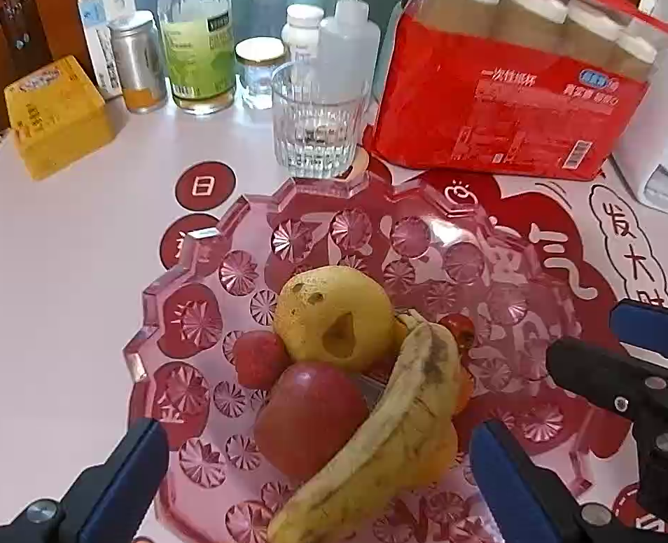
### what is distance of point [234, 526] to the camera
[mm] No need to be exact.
180 mm

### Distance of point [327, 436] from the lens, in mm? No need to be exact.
201 mm

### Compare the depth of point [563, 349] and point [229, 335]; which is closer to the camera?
point [563, 349]

